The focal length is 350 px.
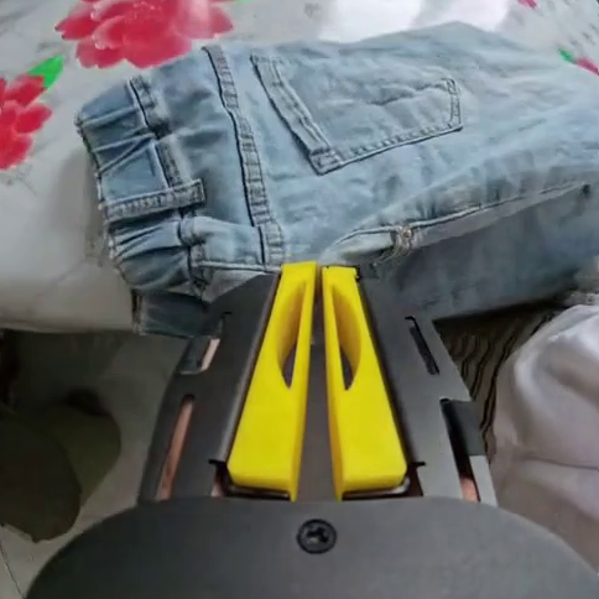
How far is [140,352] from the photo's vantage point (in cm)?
95.5

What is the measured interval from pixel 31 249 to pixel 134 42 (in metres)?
0.210

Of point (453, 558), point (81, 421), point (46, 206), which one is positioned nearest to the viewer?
point (453, 558)

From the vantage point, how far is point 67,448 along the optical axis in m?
0.585

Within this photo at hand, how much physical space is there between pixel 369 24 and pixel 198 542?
450 millimetres

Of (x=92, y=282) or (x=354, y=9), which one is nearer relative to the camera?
(x=92, y=282)

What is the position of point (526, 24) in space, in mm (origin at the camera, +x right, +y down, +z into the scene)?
(386, -466, 398)

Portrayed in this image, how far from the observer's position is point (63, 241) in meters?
0.219

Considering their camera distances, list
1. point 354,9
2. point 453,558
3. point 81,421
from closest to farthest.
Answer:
point 453,558
point 354,9
point 81,421

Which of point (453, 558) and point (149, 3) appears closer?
point (453, 558)

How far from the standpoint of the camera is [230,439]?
71 millimetres

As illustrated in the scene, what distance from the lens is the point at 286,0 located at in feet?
0.970

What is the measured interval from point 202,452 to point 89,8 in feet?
1.410

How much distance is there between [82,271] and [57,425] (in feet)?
2.020

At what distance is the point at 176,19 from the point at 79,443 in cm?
78.2

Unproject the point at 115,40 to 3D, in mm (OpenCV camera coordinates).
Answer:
(-182, -240, 250)

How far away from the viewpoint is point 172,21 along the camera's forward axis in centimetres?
26.4

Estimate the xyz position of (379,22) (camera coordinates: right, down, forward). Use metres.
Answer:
(0.089, -0.319, 0.319)

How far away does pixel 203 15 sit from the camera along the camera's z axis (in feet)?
0.890

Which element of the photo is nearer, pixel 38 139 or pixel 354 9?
pixel 38 139

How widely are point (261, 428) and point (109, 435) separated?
3.108 feet

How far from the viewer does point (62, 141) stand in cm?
22.8

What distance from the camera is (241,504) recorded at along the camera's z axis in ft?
0.179
